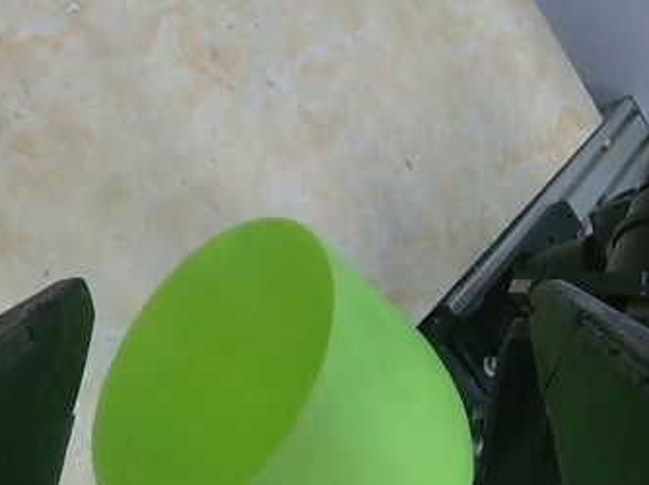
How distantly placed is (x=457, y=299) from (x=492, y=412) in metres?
0.214

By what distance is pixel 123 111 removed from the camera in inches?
15.51

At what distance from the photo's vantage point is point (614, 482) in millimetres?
111

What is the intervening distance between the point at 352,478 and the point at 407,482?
0.019m

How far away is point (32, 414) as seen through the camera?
0.119 meters

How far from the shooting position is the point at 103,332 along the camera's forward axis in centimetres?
35.4

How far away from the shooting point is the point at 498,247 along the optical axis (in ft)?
1.838

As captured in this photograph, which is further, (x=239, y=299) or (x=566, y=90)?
(x=566, y=90)

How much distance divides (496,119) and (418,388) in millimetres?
456

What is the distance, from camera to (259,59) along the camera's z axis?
0.466 m

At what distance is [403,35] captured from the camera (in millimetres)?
565

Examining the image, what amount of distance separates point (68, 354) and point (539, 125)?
574 mm

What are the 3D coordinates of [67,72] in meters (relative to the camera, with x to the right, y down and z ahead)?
(-0.131, -0.087, 0.379)

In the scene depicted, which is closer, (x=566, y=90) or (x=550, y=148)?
(x=550, y=148)

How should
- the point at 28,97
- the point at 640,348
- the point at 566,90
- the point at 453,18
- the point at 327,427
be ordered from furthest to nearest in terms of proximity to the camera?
the point at 566,90, the point at 453,18, the point at 28,97, the point at 327,427, the point at 640,348

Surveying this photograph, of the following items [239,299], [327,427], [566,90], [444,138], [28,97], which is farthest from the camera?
[566,90]

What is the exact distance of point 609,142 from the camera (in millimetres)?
712

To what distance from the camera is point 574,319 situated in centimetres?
12.6

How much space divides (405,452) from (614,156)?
600mm

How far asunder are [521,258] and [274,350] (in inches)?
16.23

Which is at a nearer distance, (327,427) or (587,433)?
(587,433)

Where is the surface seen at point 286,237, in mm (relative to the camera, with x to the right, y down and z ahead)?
(-10, -1, 190)

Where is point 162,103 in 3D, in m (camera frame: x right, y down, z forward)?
(-0.089, -0.076, 0.411)
